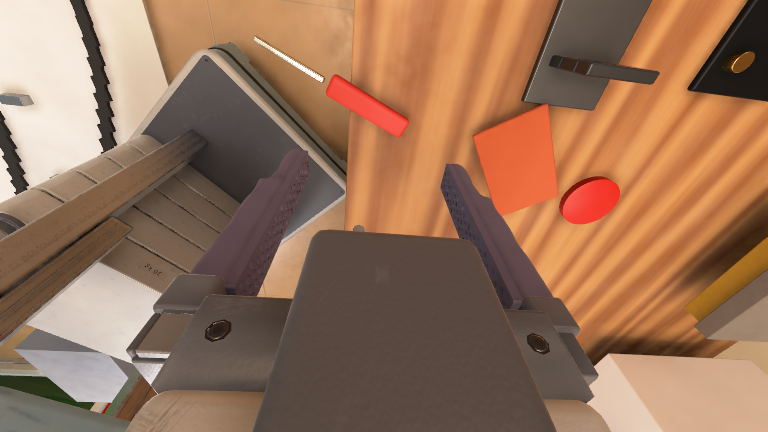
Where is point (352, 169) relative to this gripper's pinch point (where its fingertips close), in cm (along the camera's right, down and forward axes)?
(-3.4, -2.9, 17.0)

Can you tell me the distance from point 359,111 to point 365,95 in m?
0.017

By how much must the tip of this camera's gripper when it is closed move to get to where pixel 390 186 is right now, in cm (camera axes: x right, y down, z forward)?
(1.2, -1.0, 18.5)

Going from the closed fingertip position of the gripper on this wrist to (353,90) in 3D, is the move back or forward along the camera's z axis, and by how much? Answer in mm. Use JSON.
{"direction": "forward", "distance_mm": 106}

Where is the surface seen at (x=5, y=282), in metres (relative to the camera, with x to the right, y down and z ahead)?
(-0.514, 0.090, 0.374)

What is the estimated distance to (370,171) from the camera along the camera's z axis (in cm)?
33.9

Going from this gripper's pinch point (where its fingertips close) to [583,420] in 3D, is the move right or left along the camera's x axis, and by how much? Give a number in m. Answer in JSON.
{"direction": "right", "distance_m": 0.039}

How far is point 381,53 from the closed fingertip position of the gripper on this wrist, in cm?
16.4

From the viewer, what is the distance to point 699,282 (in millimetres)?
471

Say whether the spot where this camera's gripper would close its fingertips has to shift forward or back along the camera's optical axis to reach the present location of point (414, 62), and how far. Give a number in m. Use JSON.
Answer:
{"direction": "forward", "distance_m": 0.105}

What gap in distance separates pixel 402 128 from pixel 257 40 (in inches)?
6.16

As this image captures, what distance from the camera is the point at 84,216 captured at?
48.3cm

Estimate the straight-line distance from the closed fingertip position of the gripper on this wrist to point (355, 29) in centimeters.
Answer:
17.1

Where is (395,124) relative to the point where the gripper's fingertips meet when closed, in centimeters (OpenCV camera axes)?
(1.6, -6.9, 12.6)

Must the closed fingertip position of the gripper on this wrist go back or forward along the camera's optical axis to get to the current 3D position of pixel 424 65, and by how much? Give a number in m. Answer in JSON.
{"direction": "forward", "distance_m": 0.107}

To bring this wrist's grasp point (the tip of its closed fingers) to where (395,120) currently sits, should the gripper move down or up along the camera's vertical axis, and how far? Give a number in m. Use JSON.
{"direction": "up", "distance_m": 0.073}

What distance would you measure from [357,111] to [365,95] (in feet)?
0.058

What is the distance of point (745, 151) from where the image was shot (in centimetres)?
33.3

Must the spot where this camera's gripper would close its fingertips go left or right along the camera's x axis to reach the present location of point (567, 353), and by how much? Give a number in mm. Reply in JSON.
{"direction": "right", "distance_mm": 43}

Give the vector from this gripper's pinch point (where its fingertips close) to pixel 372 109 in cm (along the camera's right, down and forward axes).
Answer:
(-0.8, -8.1, 11.7)
